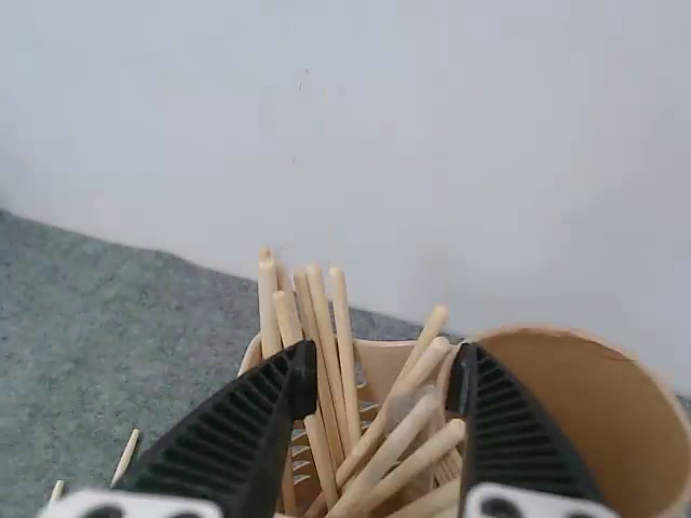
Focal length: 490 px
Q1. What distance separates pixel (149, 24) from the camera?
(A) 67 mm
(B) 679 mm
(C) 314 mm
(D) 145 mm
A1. (C) 314 mm

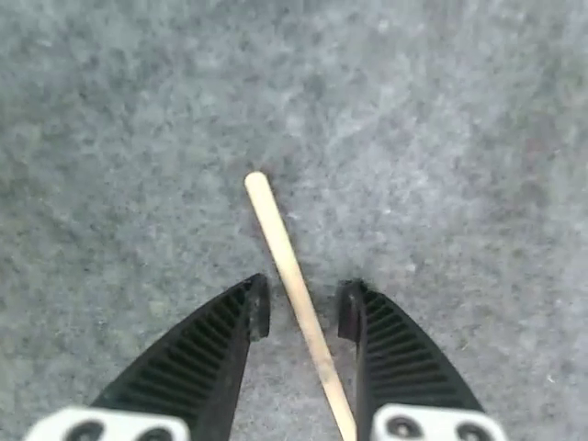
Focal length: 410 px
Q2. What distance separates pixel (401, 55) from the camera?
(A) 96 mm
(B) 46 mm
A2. (A) 96 mm

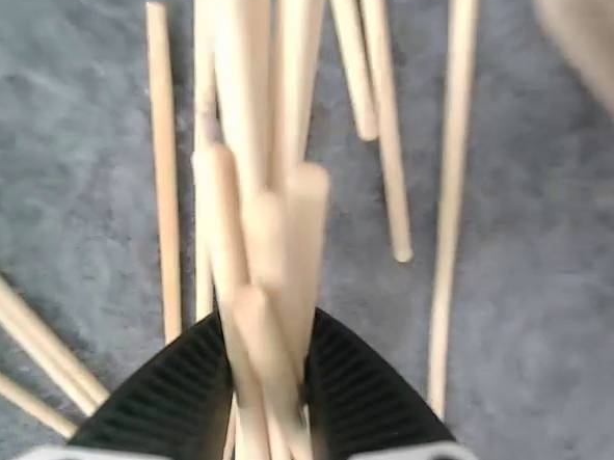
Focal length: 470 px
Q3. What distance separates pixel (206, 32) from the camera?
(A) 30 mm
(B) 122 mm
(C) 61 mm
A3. (B) 122 mm

